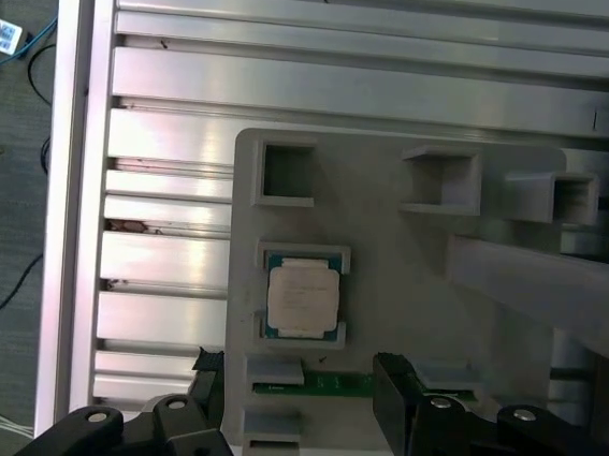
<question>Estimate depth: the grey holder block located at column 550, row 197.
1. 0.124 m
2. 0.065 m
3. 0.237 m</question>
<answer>3. 0.237 m</answer>
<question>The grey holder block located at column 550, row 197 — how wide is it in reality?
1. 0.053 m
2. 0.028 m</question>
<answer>2. 0.028 m</answer>
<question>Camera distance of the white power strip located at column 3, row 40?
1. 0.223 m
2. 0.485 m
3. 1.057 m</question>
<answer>3. 1.057 m</answer>
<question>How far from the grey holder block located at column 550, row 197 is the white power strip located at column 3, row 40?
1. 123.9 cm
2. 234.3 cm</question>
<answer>1. 123.9 cm</answer>
